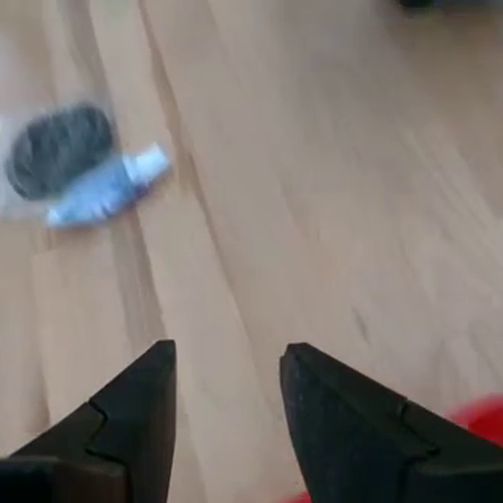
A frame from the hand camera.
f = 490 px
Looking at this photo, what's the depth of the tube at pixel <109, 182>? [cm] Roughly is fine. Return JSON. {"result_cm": 32}
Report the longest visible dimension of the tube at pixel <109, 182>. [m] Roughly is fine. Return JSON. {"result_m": 0.09}
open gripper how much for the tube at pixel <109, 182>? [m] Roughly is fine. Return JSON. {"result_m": 0.03}
